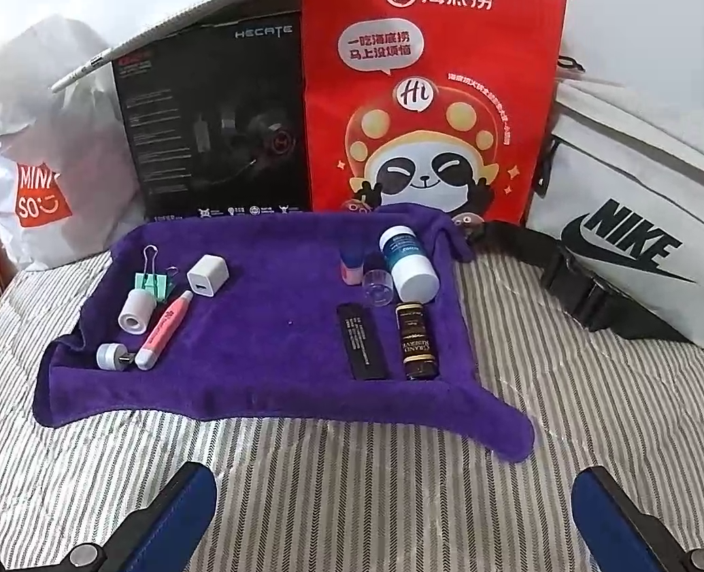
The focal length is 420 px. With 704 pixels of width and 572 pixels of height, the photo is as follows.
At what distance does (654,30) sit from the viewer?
34.4 centimetres

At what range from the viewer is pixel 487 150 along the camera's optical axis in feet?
1.235

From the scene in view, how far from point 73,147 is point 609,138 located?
53.0 centimetres

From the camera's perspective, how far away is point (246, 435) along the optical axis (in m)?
0.273

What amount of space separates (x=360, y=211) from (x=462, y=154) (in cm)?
11.9

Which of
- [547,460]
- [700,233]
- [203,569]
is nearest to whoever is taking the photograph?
[203,569]

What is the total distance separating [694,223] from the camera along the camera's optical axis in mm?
272

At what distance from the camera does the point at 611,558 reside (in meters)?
0.068

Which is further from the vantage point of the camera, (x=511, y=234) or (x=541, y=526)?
(x=511, y=234)

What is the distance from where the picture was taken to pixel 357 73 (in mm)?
348

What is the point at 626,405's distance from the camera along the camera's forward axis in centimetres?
27.0

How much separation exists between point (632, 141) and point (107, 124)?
0.537 metres

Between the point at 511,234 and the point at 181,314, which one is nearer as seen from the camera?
the point at 181,314

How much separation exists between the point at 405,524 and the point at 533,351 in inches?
7.09

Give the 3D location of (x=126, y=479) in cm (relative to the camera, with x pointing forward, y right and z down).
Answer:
(24.6, -16.7, 13.1)

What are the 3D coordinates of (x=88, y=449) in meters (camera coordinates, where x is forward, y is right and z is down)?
(0.263, -0.212, 0.118)

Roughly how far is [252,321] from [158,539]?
0.926ft

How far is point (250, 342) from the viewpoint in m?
0.333

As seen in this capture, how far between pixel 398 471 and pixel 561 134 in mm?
340

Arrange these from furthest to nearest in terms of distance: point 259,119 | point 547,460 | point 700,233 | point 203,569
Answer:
1. point 259,119
2. point 700,233
3. point 547,460
4. point 203,569

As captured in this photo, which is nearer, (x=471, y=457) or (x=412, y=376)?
(x=471, y=457)

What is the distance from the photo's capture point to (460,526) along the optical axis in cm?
21.5

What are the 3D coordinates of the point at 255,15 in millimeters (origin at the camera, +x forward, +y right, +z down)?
(327, -96, -256)
